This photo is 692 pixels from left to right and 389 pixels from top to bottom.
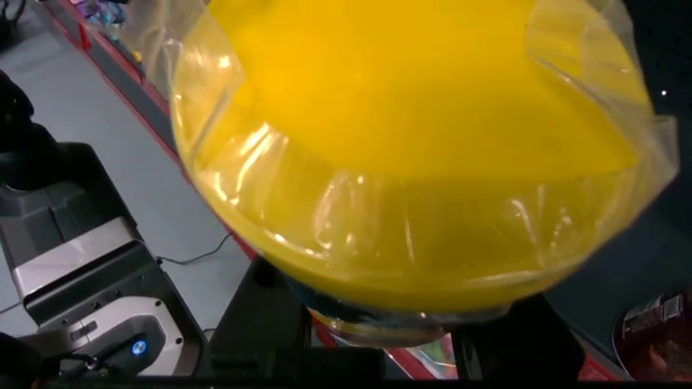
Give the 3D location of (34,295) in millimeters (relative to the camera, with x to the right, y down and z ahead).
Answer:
(-386, 124, 444)

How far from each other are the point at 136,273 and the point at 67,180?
0.675ft

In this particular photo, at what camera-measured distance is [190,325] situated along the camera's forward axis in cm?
44.4

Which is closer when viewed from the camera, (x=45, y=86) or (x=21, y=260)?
(x=21, y=260)

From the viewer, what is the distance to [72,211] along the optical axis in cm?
51.7

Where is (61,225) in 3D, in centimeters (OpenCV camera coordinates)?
(-40.1, 4.2, 50.4)

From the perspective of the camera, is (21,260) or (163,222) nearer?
(21,260)

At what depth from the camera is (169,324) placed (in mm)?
441

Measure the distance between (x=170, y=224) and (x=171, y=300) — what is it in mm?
1038

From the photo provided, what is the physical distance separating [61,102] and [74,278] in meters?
1.795

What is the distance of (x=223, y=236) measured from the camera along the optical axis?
134.6cm

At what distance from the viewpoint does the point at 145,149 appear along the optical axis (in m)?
1.603

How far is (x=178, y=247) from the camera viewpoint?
1337mm

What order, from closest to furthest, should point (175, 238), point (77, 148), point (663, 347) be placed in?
point (663, 347)
point (77, 148)
point (175, 238)

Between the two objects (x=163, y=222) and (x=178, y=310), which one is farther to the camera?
(x=163, y=222)

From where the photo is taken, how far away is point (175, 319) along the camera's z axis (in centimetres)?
44.7

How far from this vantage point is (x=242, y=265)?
1258mm

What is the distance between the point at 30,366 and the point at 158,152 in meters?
1.368

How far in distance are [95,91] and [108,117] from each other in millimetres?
216

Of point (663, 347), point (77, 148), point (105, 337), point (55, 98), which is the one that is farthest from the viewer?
point (55, 98)

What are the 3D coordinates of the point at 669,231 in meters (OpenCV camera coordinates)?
(0.252, 0.028, 0.276)

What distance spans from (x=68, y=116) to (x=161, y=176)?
675mm

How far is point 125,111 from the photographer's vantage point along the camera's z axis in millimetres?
1730
